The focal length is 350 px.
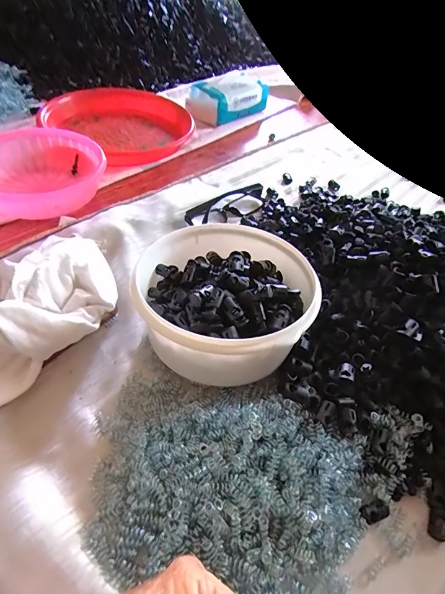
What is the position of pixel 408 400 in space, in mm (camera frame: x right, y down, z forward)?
(154, 86, 290)

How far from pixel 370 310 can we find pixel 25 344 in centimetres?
29.9

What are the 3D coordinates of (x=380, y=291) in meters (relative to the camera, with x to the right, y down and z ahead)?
(0.146, -0.005, 0.325)

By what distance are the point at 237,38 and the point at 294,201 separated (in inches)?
29.26

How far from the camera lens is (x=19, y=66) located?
722mm

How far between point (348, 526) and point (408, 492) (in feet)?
0.21

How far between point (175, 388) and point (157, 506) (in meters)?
0.09

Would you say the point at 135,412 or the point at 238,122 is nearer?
the point at 135,412

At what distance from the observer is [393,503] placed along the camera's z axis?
0.27 m

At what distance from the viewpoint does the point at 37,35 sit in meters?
0.73

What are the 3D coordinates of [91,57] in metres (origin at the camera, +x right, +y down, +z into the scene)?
(-0.292, -0.534, 0.783)

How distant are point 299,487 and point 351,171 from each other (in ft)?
1.77

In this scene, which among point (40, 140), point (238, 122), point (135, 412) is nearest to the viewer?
point (135, 412)

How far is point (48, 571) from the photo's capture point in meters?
0.22

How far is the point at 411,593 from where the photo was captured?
239mm

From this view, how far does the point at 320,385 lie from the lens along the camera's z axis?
291 millimetres

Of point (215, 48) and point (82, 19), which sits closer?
point (82, 19)

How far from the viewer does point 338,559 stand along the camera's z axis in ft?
0.79

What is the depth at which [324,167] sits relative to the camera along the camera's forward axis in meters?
0.61

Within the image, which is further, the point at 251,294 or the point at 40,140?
the point at 40,140

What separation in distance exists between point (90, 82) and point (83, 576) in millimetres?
893

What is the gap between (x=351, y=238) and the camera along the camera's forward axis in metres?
0.38

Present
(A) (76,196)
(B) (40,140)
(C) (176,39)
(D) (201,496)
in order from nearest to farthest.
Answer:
(D) (201,496)
(A) (76,196)
(B) (40,140)
(C) (176,39)
